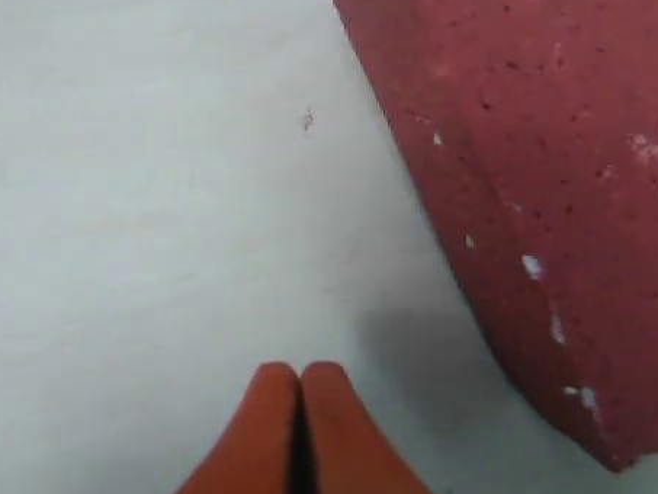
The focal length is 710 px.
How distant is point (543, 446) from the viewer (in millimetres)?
193

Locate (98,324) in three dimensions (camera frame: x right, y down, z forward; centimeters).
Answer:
(-5.3, 1.8, 16.3)

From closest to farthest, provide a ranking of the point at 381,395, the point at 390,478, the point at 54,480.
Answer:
1. the point at 390,478
2. the point at 54,480
3. the point at 381,395

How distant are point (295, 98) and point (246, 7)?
0.092 feet

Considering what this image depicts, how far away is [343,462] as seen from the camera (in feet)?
0.279

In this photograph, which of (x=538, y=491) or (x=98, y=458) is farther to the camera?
(x=538, y=491)

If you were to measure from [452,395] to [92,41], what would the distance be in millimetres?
128

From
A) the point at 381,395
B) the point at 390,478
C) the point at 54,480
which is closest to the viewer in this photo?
the point at 390,478

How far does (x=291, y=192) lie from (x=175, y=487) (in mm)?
76

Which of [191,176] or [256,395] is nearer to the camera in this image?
[256,395]

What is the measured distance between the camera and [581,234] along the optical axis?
0.496 feet

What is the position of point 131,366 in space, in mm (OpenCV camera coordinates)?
(-45, 28, 163)

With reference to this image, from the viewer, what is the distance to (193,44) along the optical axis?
18.4 cm

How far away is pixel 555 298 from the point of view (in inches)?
5.79

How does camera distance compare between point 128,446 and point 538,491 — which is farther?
point 538,491

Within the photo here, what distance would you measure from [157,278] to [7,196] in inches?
1.52

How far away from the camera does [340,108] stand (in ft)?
0.637

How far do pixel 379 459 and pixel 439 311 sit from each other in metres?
0.108

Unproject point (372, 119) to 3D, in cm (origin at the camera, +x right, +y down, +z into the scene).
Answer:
(1.2, -3.5, 19.7)

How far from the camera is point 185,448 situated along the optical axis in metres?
0.164

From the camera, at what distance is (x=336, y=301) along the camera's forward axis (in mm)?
183

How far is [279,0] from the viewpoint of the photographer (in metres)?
0.195

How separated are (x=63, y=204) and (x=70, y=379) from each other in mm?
41
